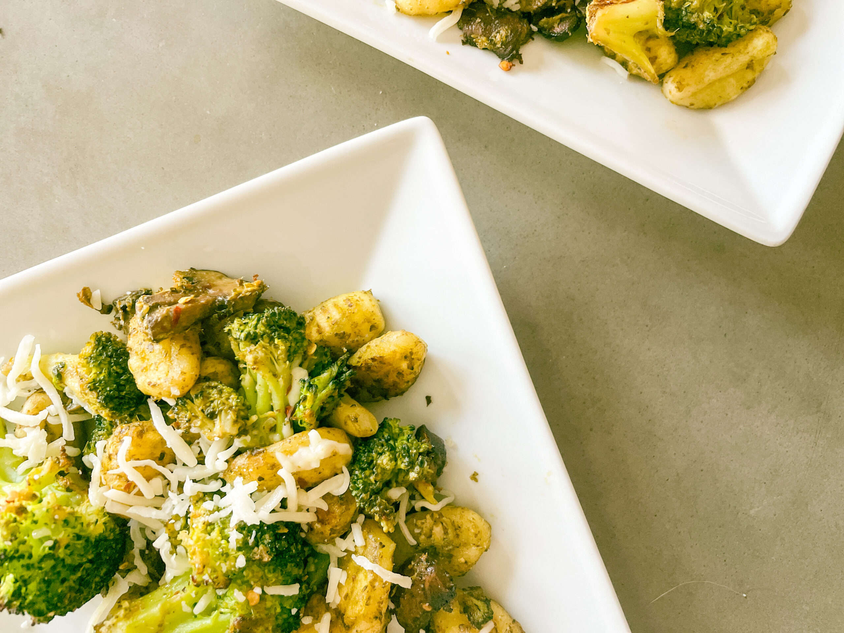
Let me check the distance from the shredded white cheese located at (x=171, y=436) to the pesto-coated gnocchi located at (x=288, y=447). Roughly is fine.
About 32 mm.
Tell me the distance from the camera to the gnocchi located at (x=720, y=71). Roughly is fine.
About 209 mm.
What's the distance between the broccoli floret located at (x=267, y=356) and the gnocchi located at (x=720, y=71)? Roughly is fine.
About 145 mm.
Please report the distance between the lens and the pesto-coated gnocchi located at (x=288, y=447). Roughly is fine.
About 188 mm.
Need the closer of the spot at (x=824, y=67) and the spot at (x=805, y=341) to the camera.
The spot at (x=824, y=67).
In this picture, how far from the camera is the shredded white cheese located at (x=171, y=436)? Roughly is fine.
About 195 mm.
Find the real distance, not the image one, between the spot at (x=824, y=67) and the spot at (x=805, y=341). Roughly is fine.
About 86 mm.
